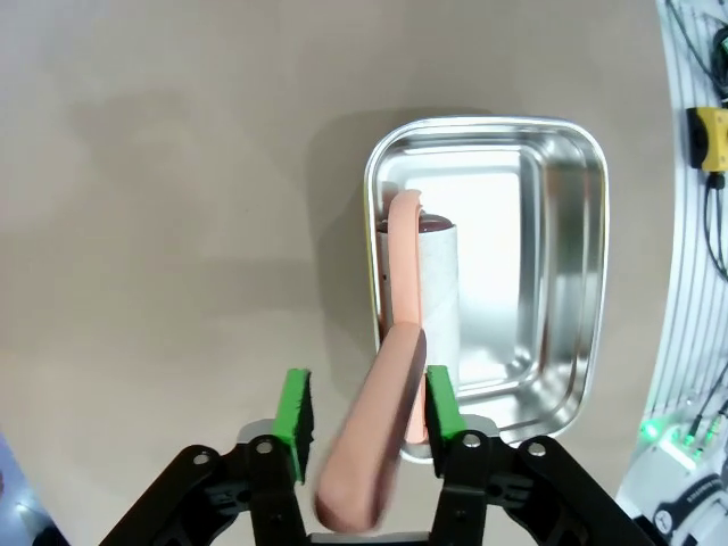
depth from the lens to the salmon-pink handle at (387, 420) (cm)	12.0
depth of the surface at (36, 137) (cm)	20.0
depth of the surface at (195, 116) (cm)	21.1
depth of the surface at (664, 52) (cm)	21.8
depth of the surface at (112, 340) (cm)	24.2
